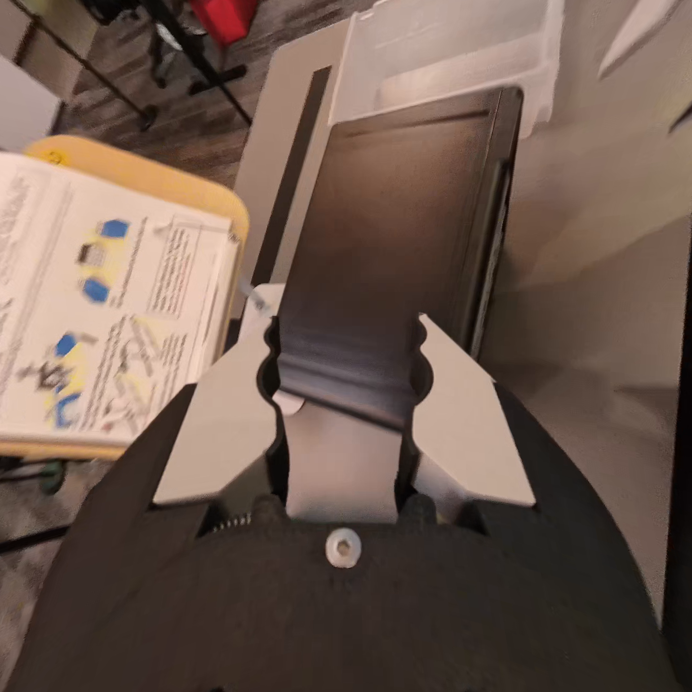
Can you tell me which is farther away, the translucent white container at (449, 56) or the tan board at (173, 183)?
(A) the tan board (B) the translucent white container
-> B
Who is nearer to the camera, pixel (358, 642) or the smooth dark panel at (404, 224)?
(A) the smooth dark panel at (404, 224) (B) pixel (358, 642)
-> B
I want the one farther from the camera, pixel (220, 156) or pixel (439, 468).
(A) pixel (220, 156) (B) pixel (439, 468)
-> A
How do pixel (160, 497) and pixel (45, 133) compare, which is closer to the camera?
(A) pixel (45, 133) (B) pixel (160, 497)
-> B
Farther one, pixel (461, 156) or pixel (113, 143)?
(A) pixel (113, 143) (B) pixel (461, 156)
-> A
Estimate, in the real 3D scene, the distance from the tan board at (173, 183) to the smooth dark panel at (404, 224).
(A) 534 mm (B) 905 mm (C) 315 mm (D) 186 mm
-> C
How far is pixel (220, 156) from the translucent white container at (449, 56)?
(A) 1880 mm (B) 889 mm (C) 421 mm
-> A
